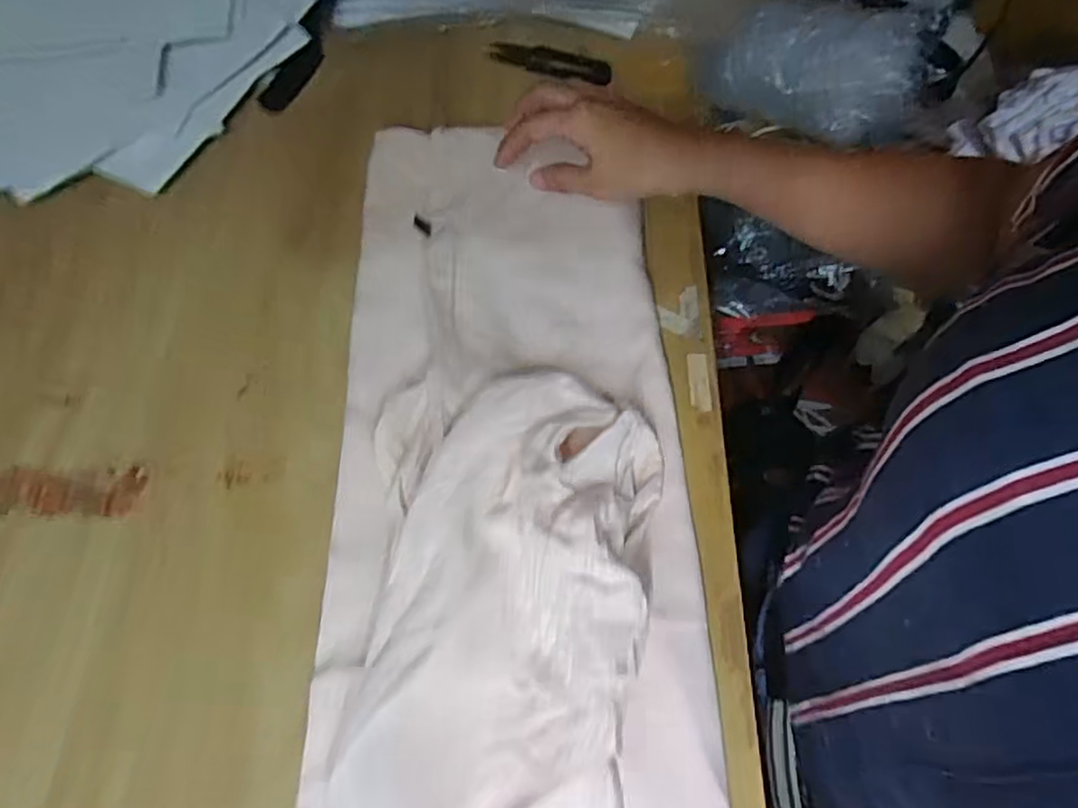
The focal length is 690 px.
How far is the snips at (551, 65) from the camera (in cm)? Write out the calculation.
Edge pixels: (489, 49), (612, 76)
Physical size ≈ 9.6 cm
Size in pixels = √((612 − 489)² + (76 − 49)²) = 126 px
Distance = focal length × physical size ÷ size in pixels = 690 × 9.6 ÷ 126 = 52.6 cm
